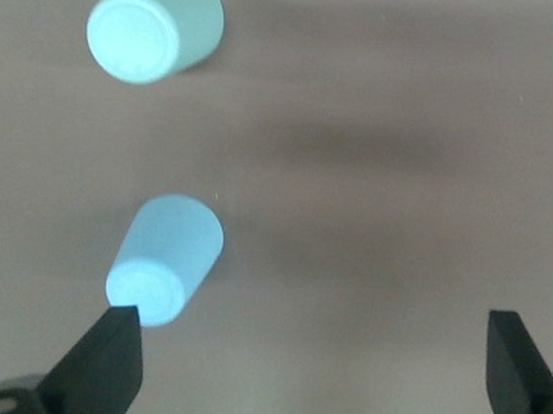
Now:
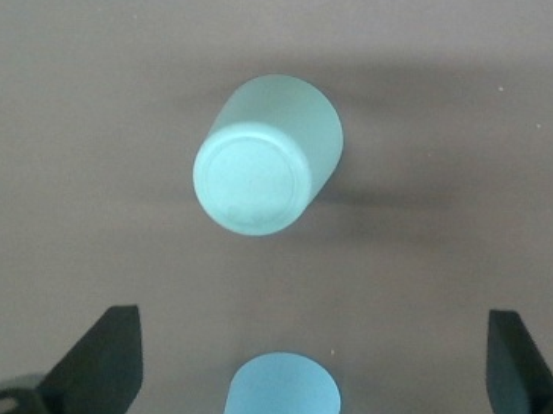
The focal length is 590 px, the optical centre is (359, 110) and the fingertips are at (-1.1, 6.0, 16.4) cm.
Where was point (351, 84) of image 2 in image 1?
out of view
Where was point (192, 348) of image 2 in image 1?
[100, 188]
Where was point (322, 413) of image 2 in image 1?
[206, 242]
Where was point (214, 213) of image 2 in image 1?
[103, 62]
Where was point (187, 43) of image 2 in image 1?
out of view
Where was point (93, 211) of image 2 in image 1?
[13, 69]
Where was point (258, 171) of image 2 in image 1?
[137, 31]
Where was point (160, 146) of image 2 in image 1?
[71, 16]
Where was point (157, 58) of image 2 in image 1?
out of view
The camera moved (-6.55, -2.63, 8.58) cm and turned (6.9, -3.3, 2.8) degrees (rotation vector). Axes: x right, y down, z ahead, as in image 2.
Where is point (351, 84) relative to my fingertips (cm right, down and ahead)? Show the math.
Match in image 1: out of view, so can't triangulate
Depth ≈ 34.8 cm
Right of the camera = (x - centre x) × depth / focal length = (351 - 359) × 34.8 / 590 = -0.5 cm
Down from the camera = (y - centre y) × depth / focal length = (84 - 110) × 34.8 / 590 = -1.5 cm
From the fingertips = (right, down, depth) - fingertips = (-0.5, -1.5, 34.8) - (-1.1, 6.0, 16.4) = (0.6, -7.5, 18.4) cm
Would the fingertips close on that exact spot? no
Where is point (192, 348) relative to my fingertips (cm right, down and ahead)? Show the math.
Match in image 1: (100, 188)
Lens distortion: small
With the camera's turn undone = (100, 188) rotated by (-6.9, 3.3, -2.8) degrees = (140, 271)
Parallax in y = 271 - 348 = -77 px
Pixels from centre = 271 - 110 = 161 px
Depth = (focal length × move down - pixels from centre × move ahead) / parallax = (590 × (-2.63) - 161 × 8.58) / (-77) = (-1551.7 - 1381.38) / (-77) = -2933.08 / (-77) = 38.1 cm
Right of the camera ≈ -10.9 cm
Down from the camera ≈ 15.5 cm
From the fingertips = (right, down, depth) - fingertips = (-10.9, 15.5, 38.1) - (-1.1, 6.0, 16.4) = (-9.8, 9.5, 21.7) cm
Would the fingertips close on that exact spot? no
